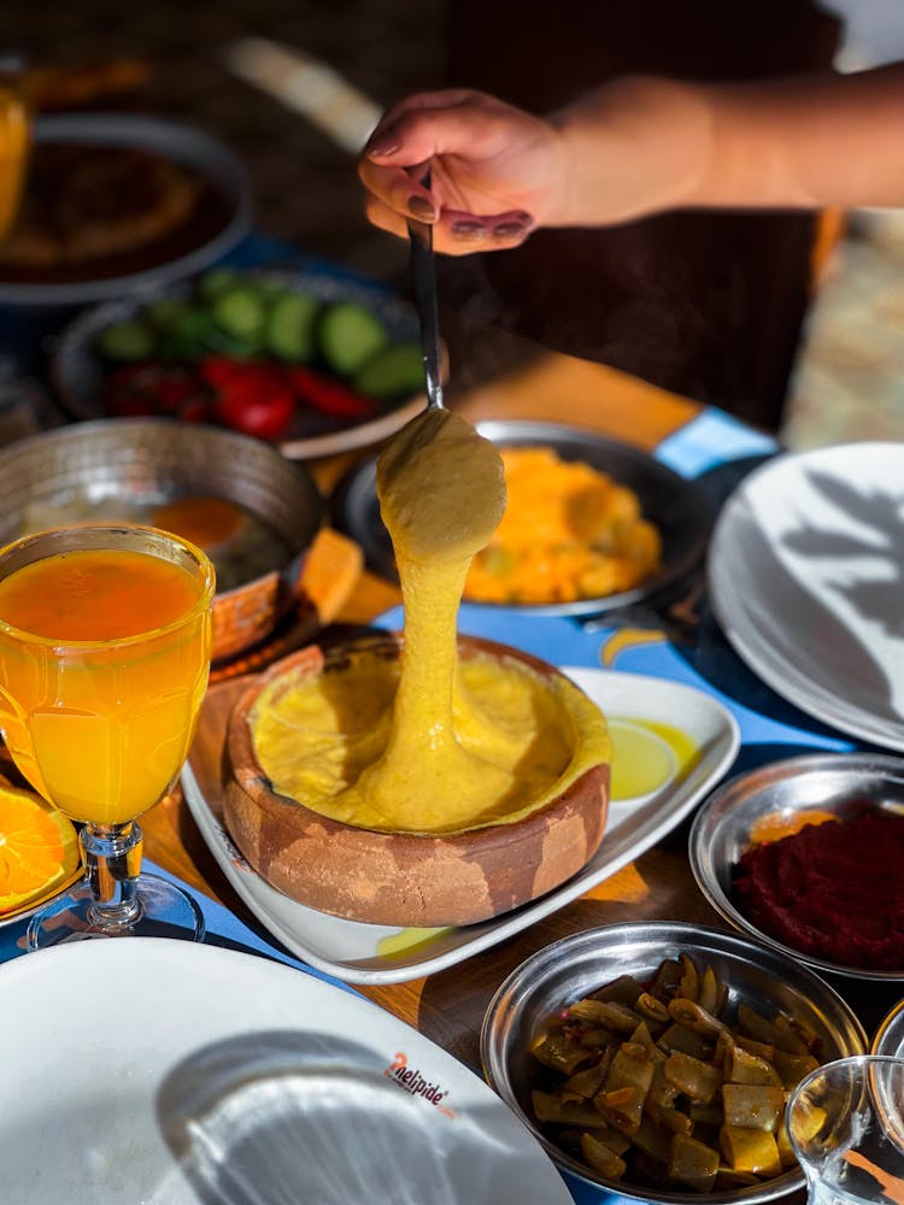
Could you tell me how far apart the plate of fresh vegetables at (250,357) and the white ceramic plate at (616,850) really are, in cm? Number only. 49
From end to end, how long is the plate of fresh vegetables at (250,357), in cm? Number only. 22
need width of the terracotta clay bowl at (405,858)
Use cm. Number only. 14
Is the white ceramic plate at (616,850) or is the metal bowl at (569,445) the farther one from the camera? metal bowl
